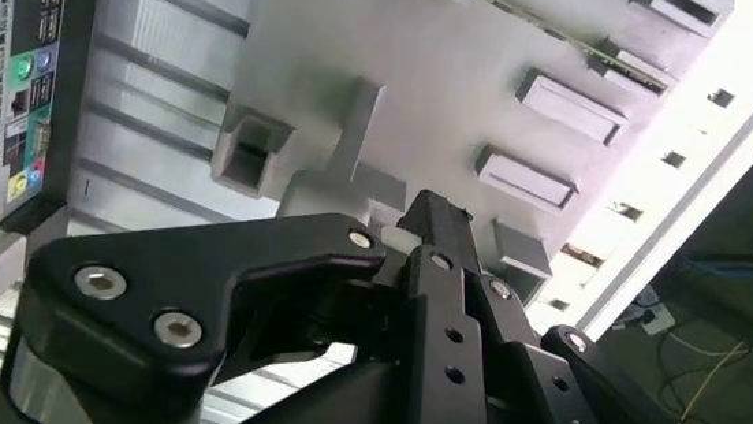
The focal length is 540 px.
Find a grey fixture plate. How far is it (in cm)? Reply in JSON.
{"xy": [340, 17], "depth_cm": 27.6}
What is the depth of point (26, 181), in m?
0.30
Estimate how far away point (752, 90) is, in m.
0.29
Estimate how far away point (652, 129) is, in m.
0.31
